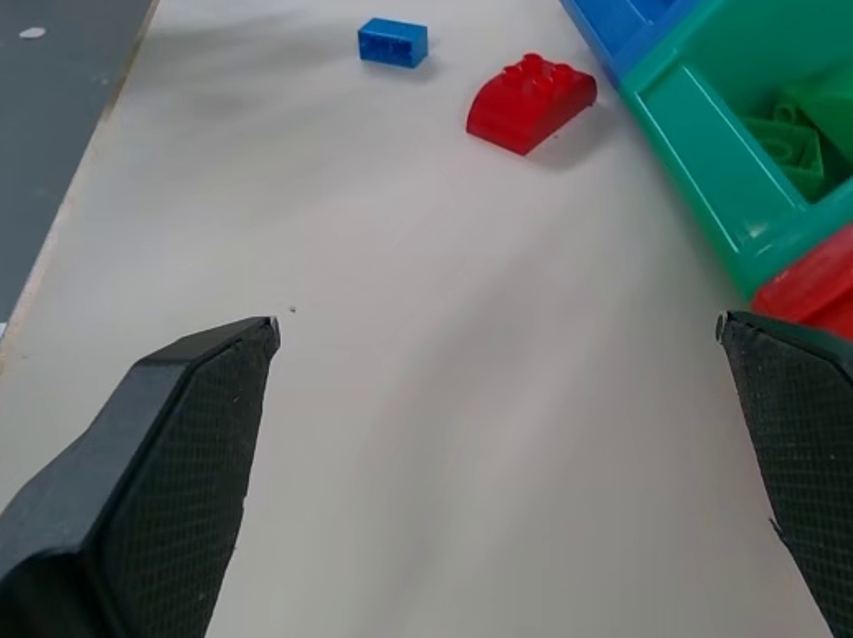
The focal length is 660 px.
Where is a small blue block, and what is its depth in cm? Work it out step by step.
Location: (393, 43)
Opposite edges: (359, 37), (427, 48)
Apparent size = sqrt((427 - 359)^2 + (48 - 37)^2) = 69 px
Actual size ≈ 3.5 cm
Depth = focal length * actual size / apparent size = 660 * 3.5 / 69 = 33.5 cm
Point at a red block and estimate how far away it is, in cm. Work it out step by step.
Location: (537, 94)
Opposite edges: (481, 137), (571, 68)
Apparent size = sqrt((571 - 481)^2 + (137 - 68)^2) = 113 px
Actual size ≈ 5.1 cm
Depth = focal length * actual size / apparent size = 660 * 5.1 / 113 = 29.8 cm
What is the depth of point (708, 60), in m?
0.251
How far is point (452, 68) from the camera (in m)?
0.346
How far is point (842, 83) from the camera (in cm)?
24.2
